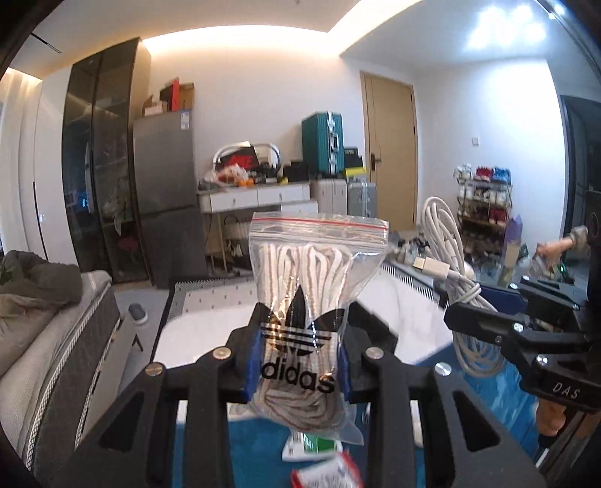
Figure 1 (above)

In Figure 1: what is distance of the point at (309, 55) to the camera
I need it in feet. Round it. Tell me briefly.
6ft or so.
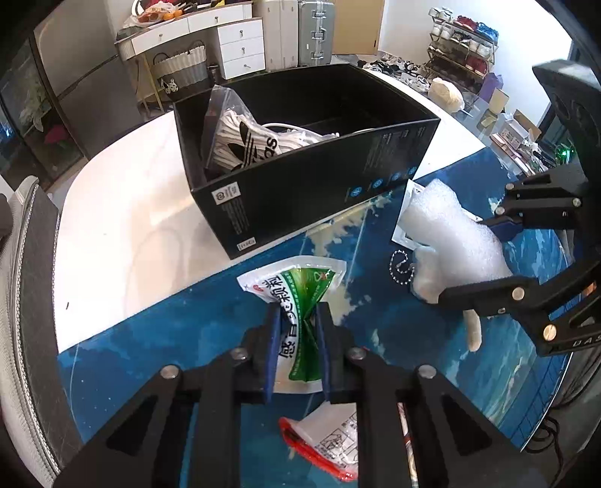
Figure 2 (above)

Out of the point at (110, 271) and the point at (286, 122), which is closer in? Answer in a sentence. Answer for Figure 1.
I'd say the point at (110, 271).
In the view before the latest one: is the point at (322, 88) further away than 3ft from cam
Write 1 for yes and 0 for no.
1
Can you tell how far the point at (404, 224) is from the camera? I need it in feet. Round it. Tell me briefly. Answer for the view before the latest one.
10ft, roughly.
